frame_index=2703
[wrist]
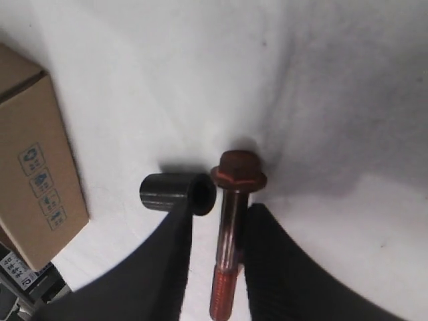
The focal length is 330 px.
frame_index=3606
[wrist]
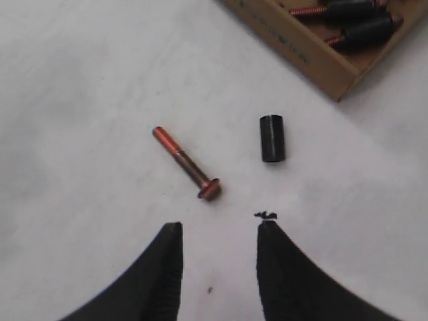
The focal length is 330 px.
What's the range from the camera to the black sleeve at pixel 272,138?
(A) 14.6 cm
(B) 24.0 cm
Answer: B
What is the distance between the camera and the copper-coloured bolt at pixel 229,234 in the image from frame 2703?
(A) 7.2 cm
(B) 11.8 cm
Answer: B
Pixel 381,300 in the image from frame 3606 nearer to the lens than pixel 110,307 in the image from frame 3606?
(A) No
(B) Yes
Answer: A
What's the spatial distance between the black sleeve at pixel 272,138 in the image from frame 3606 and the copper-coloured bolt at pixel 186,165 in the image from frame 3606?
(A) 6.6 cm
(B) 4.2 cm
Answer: A
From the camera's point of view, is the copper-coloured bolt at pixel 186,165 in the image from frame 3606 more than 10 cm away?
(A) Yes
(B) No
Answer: A
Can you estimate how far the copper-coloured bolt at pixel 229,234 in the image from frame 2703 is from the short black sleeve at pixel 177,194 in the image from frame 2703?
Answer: 2.6 cm
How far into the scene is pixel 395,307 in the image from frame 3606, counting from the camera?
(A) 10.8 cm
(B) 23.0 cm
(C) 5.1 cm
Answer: B
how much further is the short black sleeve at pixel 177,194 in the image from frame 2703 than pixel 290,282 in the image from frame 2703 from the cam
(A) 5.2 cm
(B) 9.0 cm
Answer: A
